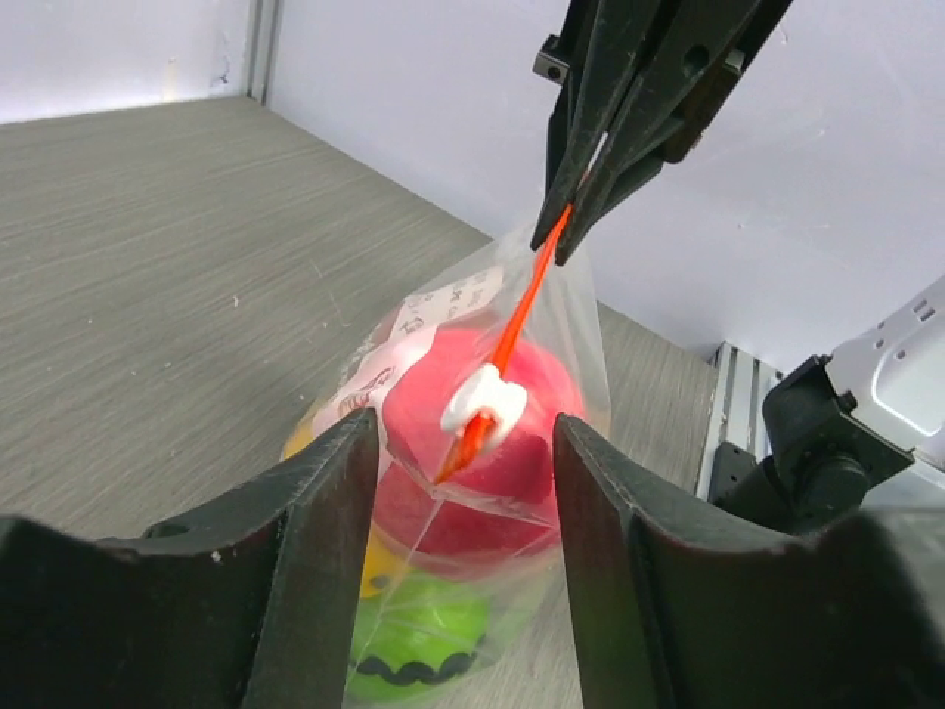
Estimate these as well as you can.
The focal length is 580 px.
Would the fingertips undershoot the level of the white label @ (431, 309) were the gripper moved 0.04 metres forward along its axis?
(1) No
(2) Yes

(2) Yes

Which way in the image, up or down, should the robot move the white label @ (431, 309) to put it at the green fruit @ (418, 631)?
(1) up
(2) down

(2) down

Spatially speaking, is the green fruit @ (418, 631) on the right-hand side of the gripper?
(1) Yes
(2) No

(2) No

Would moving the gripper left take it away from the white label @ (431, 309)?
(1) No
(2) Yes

(1) No

